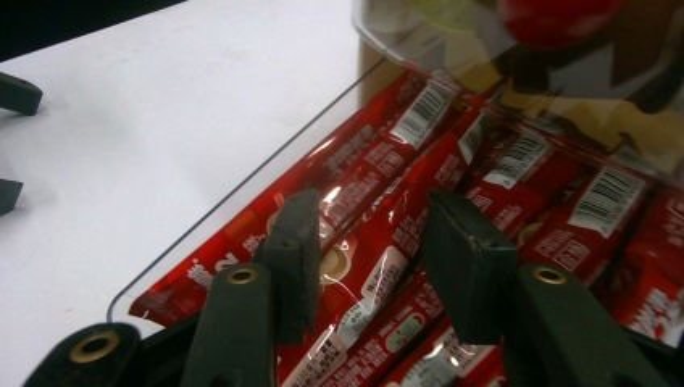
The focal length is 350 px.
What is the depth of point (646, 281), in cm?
8.8
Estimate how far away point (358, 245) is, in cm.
8.9
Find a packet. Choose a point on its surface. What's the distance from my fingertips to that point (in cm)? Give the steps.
Where the fingertips would meet: pixel (369, 213), depth ≈ 11.2 cm
Packet: pixel (363, 263), depth ≈ 9.1 cm
Ahead = object depth − fingertip depth = 9.1 − 11.2 = -2.1 cm
Right of the fingertips ≈ -0.3 cm
Down from the fingertips ≈ 1.2 cm
Distance = √(ahead² + right² + down²) = √((-2.1)² + (-0.3)² + 1.2²) = 2.4 cm
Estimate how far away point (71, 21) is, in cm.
35.8
